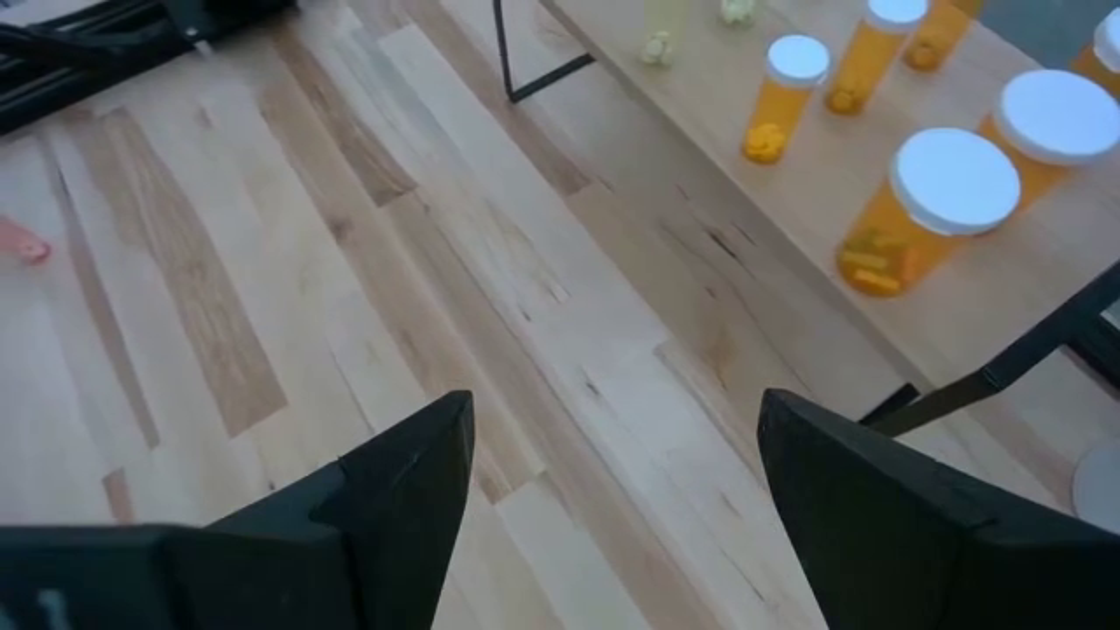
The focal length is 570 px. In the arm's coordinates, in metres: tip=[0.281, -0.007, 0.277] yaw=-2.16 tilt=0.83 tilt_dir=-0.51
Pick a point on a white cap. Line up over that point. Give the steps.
White cap: at (954, 177)
Going straight down, the gripper lands at: (620, 546)
Offset right in the image: about 0.130 m
Offset up in the image: about 0.111 m
Image right, in the arm's axes = (cos(yaw), sin(yaw)) = (cos(-2.16), sin(-2.16)) = (-0.556, -0.831)
Image up, in the arm's axes = (-sin(yaw), cos(yaw)) = (0.831, -0.556)
Move = offset right * image right + offset up * image up = 0.130 * (-0.556, -0.831) + 0.111 * (0.831, -0.556) = (0.020, -0.170) m
New position = tip + move = (0.281, -0.007) + (0.020, -0.170) = (0.301, -0.177) m
Distance to move = sqrt(0.020^2 + (-0.170)^2) = 0.171 m
Lined up before the move (within 0.02 m)? 0.171 >= 0.02, so no
